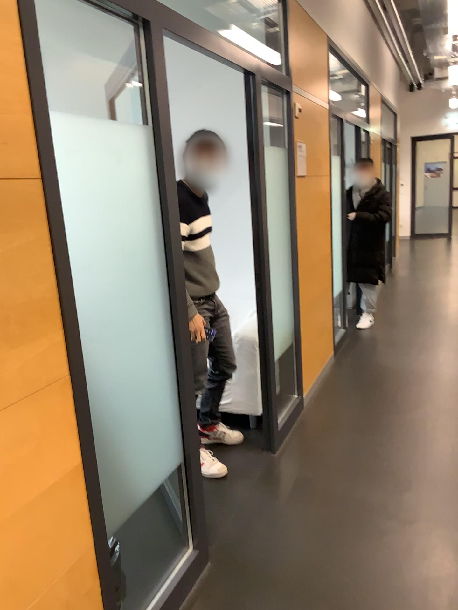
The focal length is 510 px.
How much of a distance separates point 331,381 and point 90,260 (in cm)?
288

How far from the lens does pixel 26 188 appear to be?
3.85ft

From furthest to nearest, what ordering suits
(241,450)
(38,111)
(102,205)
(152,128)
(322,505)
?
(241,450), (322,505), (152,128), (102,205), (38,111)

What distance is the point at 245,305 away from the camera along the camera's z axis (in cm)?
395

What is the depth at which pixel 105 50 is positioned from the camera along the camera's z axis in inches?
159

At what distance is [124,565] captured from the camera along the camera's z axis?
194cm

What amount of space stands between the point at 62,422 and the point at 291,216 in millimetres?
2340

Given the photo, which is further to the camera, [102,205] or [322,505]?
[322,505]

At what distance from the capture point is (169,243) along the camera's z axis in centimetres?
180

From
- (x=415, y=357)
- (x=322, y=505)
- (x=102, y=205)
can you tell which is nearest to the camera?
(x=102, y=205)

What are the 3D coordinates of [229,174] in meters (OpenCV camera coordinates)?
(0.01, -0.94, 3.85)

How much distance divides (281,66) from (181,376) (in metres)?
2.06

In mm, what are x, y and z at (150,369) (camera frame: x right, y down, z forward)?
(-269, 246, 1757)

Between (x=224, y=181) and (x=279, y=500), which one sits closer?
(x=279, y=500)

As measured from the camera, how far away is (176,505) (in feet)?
8.11

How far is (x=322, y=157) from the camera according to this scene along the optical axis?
4027 millimetres

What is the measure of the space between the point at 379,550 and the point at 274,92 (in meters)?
2.53

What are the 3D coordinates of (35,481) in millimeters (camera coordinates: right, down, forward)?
(-465, 443, 1226)

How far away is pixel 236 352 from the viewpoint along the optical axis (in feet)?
10.8

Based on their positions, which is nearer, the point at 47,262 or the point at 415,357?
the point at 47,262

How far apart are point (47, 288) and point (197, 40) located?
1282mm

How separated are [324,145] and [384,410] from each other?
2.12 metres

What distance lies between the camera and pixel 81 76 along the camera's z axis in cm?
417
